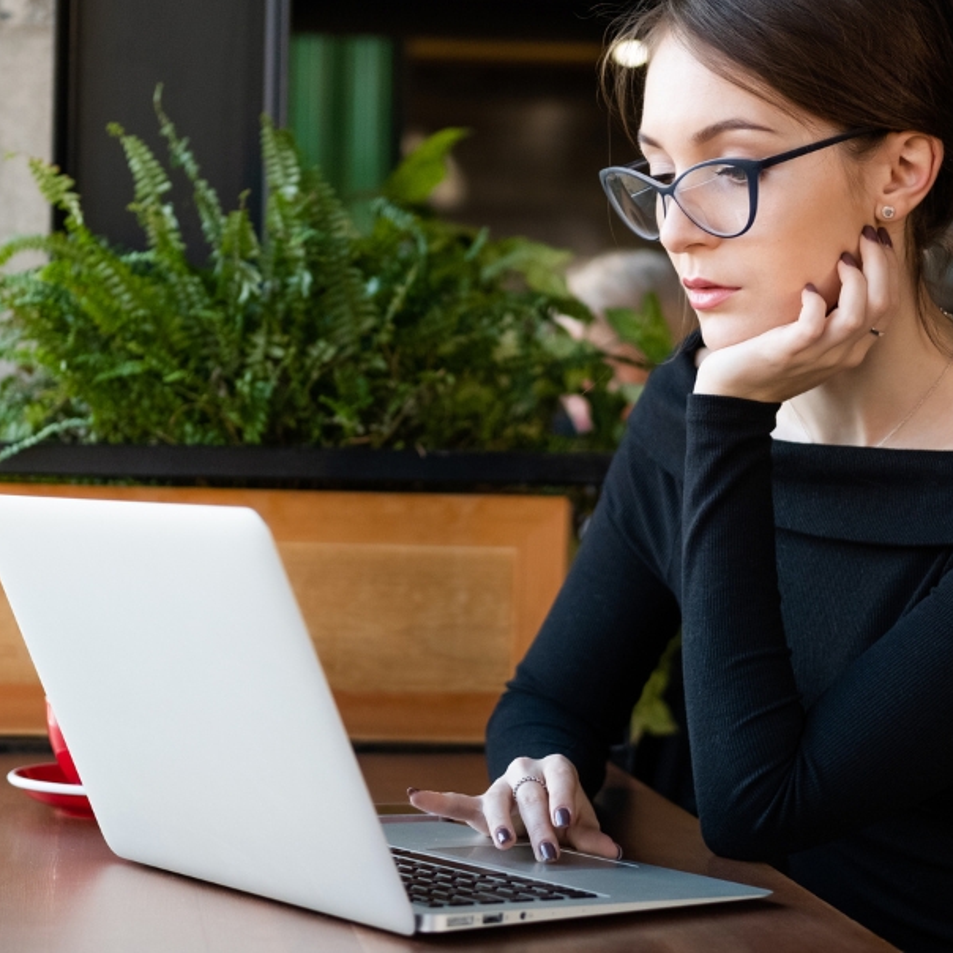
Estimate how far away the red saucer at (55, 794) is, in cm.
121.0
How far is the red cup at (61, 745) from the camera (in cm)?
125.8
